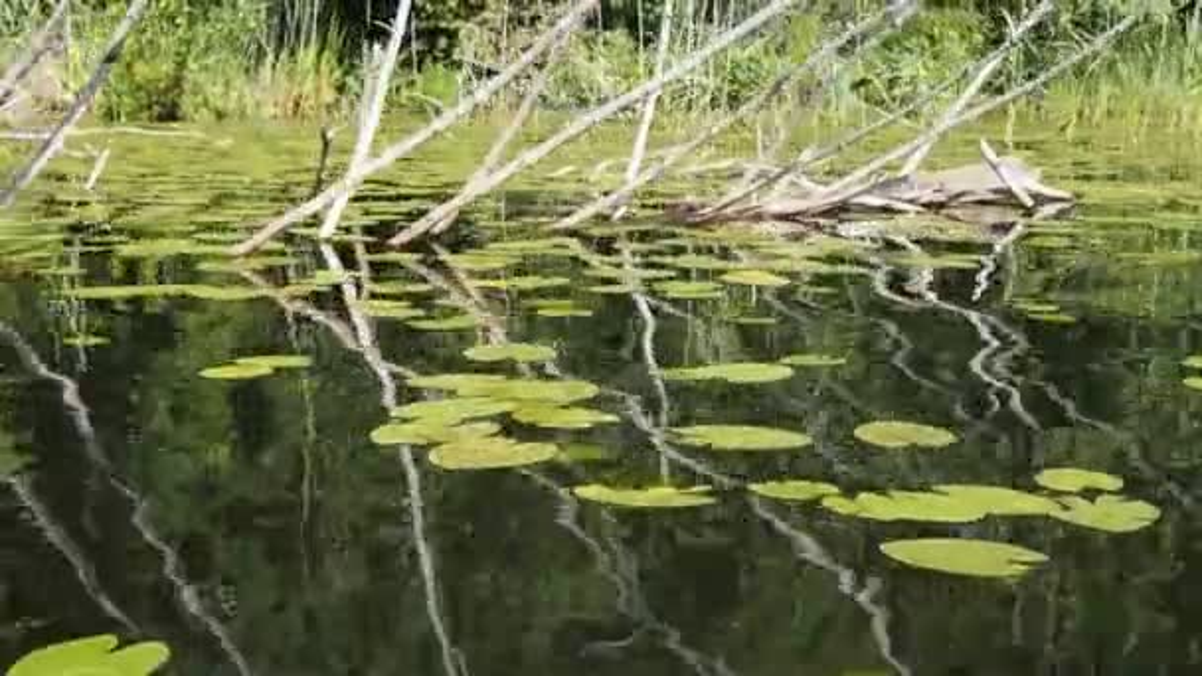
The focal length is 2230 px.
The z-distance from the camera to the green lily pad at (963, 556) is 3.4 meters.
